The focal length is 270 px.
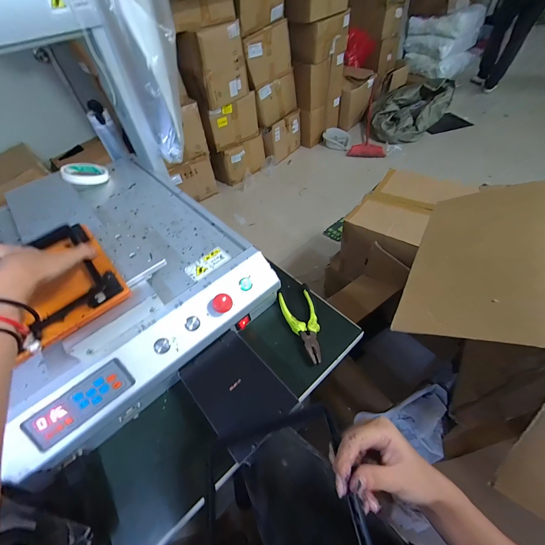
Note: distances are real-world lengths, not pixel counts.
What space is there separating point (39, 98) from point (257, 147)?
1.38 meters

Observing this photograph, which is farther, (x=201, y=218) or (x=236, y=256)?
(x=201, y=218)

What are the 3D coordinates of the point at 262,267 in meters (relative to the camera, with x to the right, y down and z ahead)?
(-0.017, -0.008, 0.442)

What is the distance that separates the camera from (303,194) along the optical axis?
2051mm

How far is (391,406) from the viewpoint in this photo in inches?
22.04

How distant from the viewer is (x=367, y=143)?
2.38 metres

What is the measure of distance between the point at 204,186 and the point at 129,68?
1561mm

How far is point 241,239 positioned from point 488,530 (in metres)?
0.46

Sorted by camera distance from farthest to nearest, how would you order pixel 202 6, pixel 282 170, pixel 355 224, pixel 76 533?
1. pixel 282 170
2. pixel 202 6
3. pixel 355 224
4. pixel 76 533

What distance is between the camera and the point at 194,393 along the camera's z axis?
37.4cm

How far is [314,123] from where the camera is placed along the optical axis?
2347 mm

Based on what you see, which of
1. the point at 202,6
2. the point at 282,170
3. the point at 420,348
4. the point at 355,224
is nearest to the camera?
the point at 420,348

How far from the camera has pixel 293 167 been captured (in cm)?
227.8

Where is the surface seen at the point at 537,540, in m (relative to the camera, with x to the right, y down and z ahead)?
(0.427, 0.432, 0.435)

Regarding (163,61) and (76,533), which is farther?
(163,61)

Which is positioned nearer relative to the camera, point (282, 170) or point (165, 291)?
point (165, 291)

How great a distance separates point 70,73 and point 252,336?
2024mm

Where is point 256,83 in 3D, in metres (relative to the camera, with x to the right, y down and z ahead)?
(-0.113, -1.329, 1.898)

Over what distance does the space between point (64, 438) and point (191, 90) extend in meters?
1.82

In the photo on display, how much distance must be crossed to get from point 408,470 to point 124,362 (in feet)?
1.12

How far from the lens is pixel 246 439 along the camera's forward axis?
336mm

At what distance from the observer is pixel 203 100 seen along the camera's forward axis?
166.9 centimetres

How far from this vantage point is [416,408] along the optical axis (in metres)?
0.59
